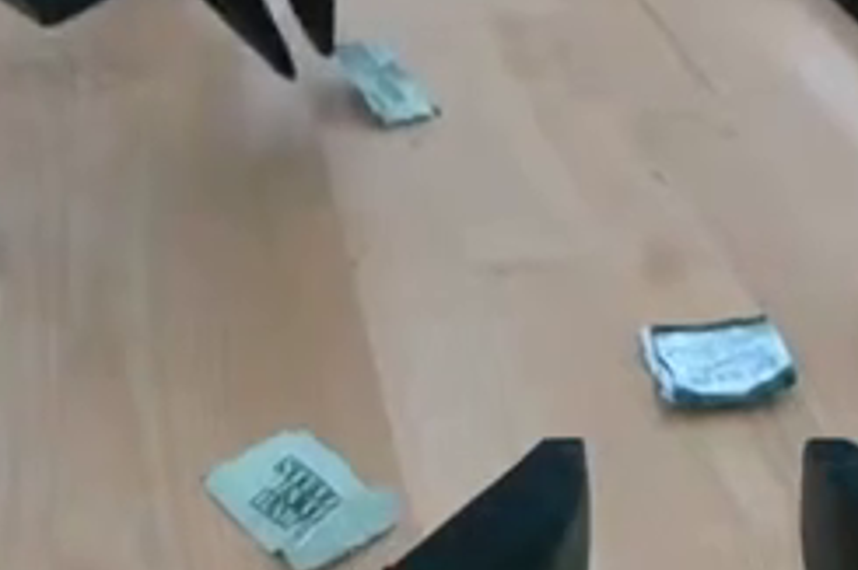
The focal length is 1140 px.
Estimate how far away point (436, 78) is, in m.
0.508
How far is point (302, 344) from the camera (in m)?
0.363
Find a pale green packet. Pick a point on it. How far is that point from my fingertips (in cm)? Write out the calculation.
Where the fingertips would meet: pixel (690, 486), depth ≈ 10.9 cm
Pale green packet: pixel (288, 491), depth ≈ 31.3 cm
Forward = object depth - fingertip depth = 31.3 - 10.9 = 20.4 cm
Right of the fingertips ≈ -9.1 cm
Down from the fingertips ≈ 3.6 cm
Total distance = √(forward² + right² + down²) = √(20.4² + (-9.1)² + 3.6²) = 22.6 cm
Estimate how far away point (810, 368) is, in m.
0.387
